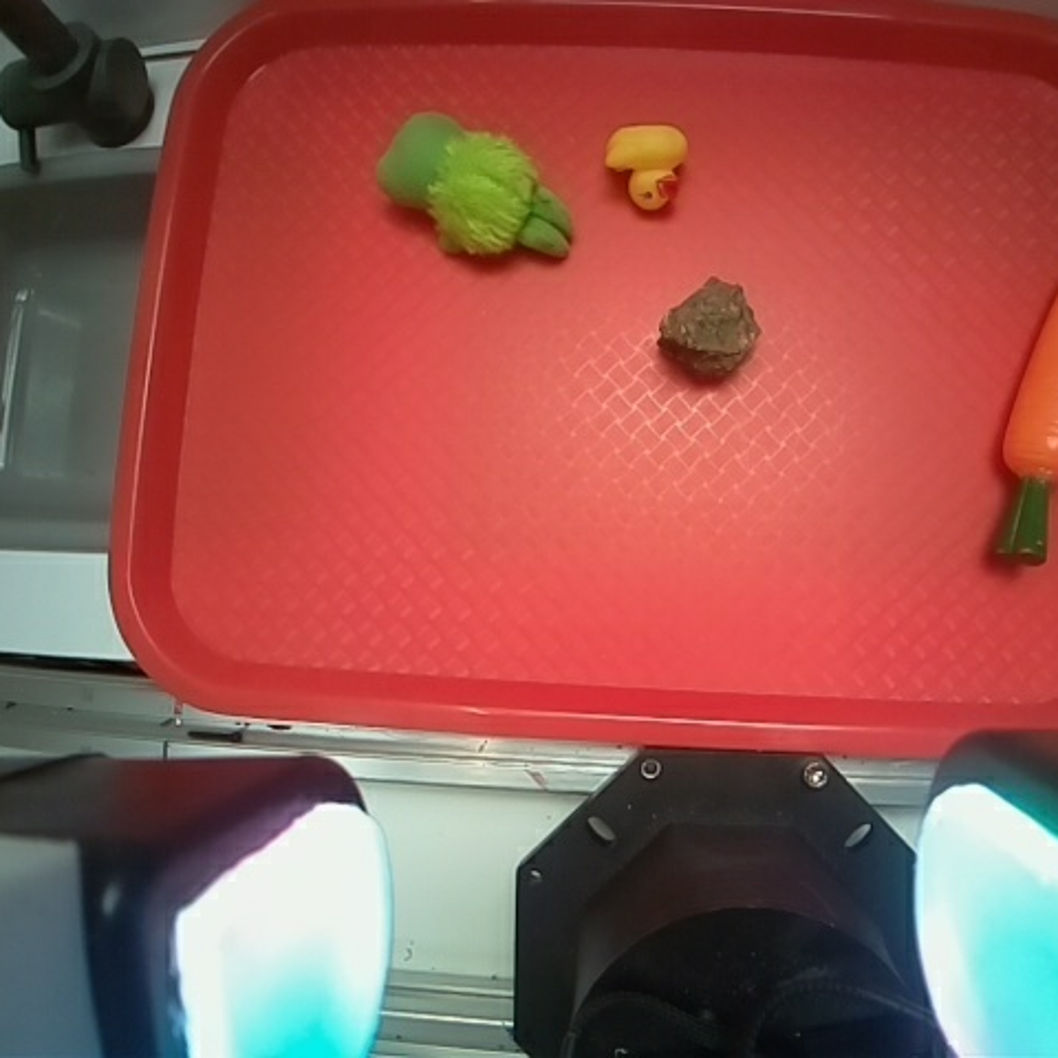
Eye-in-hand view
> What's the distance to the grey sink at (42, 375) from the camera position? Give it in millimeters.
It's roughly 331 mm from the lens.
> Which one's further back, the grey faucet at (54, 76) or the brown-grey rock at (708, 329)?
The grey faucet sits farther back.
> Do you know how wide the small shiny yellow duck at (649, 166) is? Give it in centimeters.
I'd estimate 2.8 cm.
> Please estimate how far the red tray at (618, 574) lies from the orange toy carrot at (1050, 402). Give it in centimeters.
They're about 17.3 cm apart.
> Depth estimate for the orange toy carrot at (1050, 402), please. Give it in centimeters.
26.1 cm, roughly.
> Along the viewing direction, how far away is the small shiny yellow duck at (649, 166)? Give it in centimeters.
Estimated at 27.9 cm.
